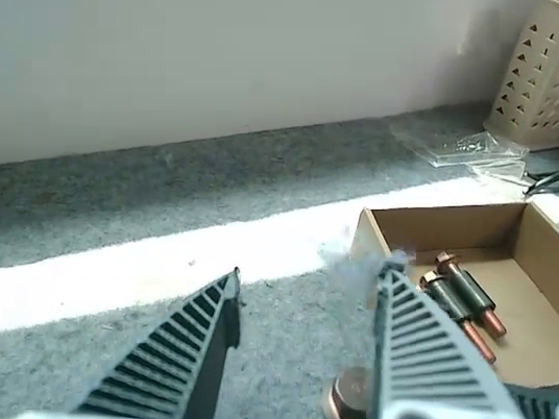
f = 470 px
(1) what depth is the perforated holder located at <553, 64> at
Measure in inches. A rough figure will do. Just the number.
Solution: 20
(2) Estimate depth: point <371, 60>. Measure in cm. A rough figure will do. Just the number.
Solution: 53
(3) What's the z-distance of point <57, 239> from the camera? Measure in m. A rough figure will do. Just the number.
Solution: 0.37
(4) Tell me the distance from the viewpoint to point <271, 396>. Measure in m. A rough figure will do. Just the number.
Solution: 0.29
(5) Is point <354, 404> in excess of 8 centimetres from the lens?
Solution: Yes.
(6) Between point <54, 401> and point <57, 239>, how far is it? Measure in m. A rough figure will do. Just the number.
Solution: 0.14
